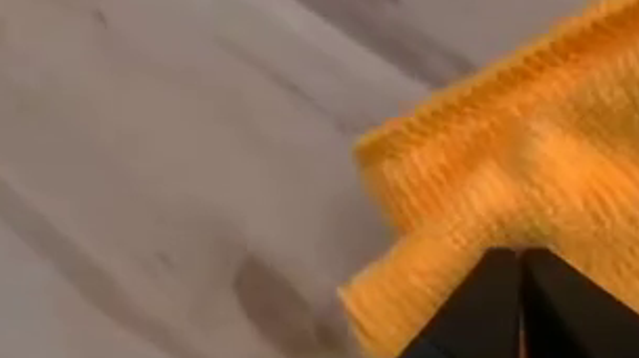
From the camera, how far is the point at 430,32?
137 mm

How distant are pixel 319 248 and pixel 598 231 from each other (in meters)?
0.065

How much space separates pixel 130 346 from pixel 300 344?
0.171 feet

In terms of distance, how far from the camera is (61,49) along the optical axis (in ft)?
0.616

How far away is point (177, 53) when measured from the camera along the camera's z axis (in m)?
0.170

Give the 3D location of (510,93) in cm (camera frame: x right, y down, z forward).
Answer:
(3.6, -1.6, 12.4)

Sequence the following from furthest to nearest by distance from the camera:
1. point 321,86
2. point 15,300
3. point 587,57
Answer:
point 15,300 > point 321,86 > point 587,57

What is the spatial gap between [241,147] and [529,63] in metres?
0.072

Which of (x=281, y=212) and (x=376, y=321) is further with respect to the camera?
(x=281, y=212)

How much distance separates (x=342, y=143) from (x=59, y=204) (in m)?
0.087

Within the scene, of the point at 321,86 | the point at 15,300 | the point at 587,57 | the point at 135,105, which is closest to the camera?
the point at 587,57

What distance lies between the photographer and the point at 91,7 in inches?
7.12

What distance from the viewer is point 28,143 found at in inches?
7.83

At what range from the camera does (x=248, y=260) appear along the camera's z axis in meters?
0.168

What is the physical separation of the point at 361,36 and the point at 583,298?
0.082 meters

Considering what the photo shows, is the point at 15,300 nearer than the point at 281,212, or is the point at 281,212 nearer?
the point at 281,212

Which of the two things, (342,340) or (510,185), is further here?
(342,340)

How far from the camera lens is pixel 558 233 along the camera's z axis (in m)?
0.118

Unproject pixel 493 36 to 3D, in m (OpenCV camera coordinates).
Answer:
(0.034, -0.028, 0.130)

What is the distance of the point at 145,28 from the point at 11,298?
0.297ft

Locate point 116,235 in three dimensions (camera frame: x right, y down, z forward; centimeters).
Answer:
(-5.0, 1.4, 18.8)

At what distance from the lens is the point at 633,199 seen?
113 mm

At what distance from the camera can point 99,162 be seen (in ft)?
0.614
